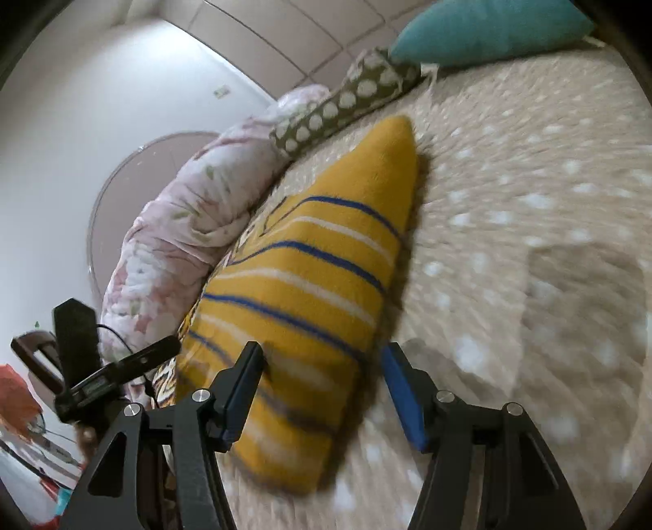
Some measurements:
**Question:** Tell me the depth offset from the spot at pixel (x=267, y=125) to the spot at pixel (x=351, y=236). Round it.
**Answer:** -19 inches

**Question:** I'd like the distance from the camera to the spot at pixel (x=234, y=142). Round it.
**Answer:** 23 inches

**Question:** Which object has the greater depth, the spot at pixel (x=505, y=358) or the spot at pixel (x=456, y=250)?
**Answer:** the spot at pixel (x=456, y=250)

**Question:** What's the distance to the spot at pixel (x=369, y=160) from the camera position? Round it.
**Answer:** 7 inches

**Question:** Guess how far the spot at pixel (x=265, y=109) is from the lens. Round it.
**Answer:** 72 inches

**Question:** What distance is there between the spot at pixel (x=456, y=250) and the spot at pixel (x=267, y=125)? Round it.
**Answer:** 28 inches

